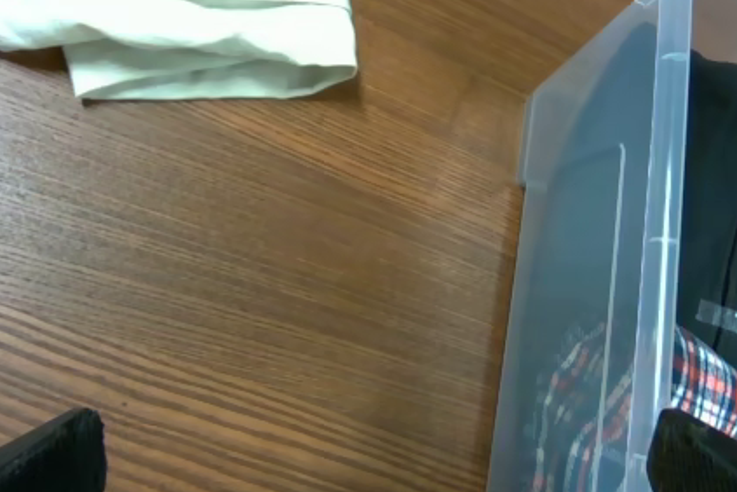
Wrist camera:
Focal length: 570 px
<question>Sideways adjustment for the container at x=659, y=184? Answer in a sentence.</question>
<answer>It comes to 0.109 m right.</answer>
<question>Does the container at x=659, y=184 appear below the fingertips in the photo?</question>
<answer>No.</answer>
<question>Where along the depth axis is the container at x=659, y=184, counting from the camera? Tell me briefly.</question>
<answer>Roughly 0.219 m from the viewpoint.</answer>
